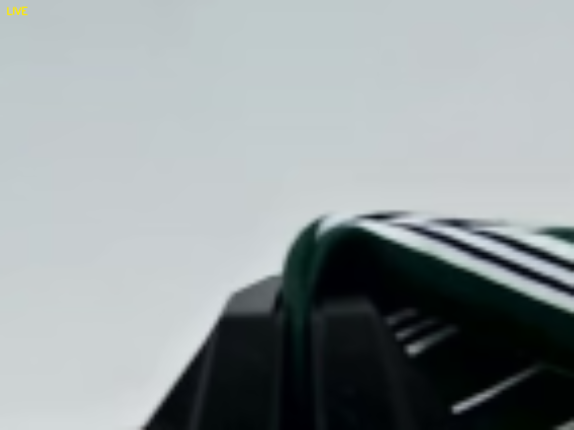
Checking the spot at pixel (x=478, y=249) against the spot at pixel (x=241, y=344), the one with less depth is the spot at pixel (x=241, y=344).
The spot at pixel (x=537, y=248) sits 0.094m from the camera.
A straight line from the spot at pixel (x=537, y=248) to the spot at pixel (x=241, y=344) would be 0.058m long.
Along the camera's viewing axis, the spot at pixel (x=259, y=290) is 0.079m out.
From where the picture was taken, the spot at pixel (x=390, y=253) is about 0.086m away.
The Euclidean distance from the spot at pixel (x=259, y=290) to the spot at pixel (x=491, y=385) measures 0.047m.
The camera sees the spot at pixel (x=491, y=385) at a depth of 0.093m.
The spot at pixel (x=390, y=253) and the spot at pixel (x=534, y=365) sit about 0.034m from each other.
